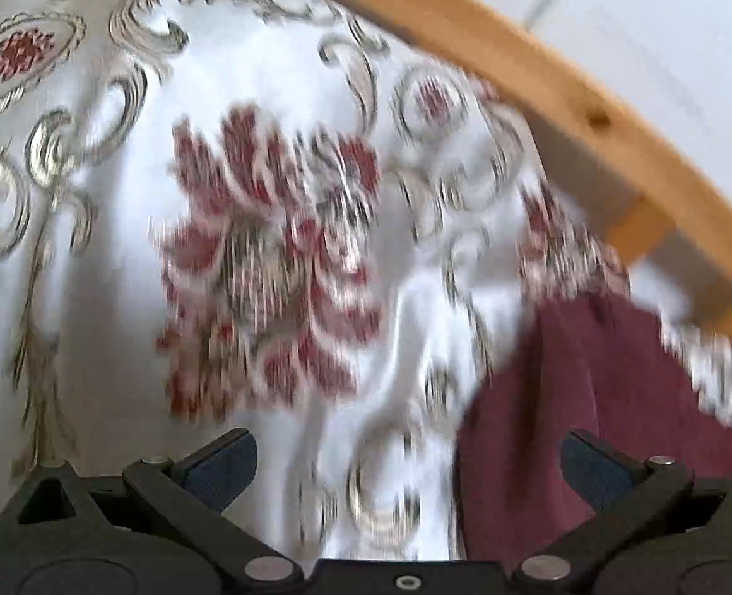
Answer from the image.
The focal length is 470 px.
Q1. Give me the depth of the floral satin bedspread at (277, 237). Give it in metres. A rough figure will do. Tell me briefly.
A1. Maybe 0.24 m.

Q2. Guess how far point (46, 130) is from the lens. Give it in metres. A rough figure will do. Tell me briefly.
A2. About 0.16 m from the camera.

Q3. Which of these two is further from the camera: point (296, 115), point (5, 317)? Answer in a sentence.
A3. The farther one is point (296, 115).

